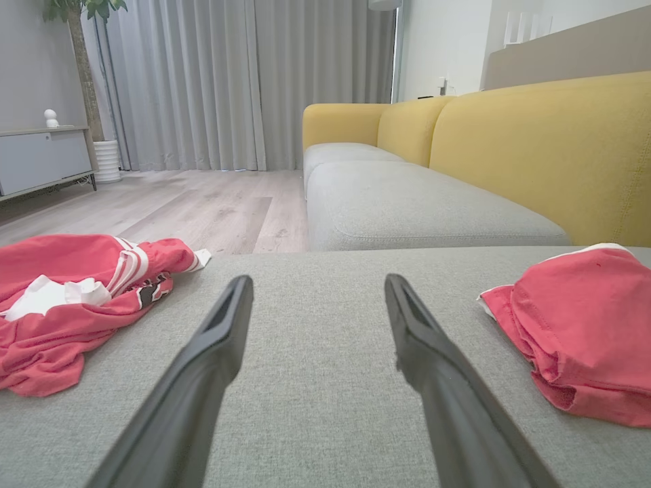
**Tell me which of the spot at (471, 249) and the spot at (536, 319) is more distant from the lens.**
the spot at (471, 249)

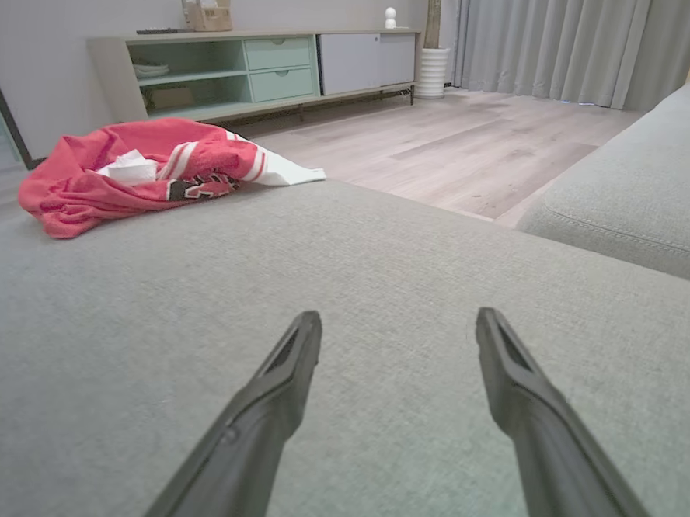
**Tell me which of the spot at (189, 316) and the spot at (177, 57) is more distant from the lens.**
the spot at (177, 57)

